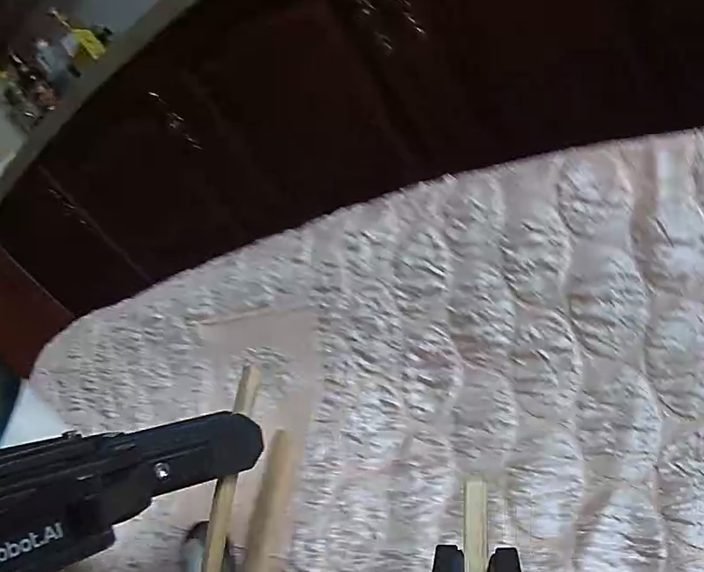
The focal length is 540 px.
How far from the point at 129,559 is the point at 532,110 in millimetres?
743

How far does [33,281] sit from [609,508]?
5.081ft

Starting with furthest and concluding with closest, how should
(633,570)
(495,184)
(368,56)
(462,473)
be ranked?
(368,56), (495,184), (462,473), (633,570)

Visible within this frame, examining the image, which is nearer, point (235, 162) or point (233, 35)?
point (233, 35)

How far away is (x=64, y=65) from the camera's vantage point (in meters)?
1.221

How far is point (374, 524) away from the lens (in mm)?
207

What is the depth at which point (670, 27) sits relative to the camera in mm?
585

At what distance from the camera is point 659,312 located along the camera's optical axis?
0.582 ft

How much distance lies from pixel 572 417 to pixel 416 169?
0.742 metres

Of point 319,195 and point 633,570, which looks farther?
point 319,195

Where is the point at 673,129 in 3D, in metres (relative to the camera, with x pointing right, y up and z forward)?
(0.453, 0.261, 0.686)

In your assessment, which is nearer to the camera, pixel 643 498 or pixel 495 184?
pixel 643 498

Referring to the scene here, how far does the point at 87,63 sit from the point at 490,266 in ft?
4.509

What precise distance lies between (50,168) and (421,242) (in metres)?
1.095

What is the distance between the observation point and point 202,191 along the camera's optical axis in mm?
1029

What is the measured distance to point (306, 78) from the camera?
813 millimetres

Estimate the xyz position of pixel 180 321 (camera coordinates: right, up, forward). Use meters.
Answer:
(-0.117, -0.019, 0.357)

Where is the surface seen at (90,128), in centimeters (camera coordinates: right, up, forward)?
(-52.2, 33.3, 96.0)

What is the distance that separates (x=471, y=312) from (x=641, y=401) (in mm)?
82

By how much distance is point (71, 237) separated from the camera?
1.199 metres

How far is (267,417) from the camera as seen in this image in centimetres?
28.6

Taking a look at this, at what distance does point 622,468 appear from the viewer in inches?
6.36

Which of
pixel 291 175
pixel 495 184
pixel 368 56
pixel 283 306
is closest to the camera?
pixel 495 184
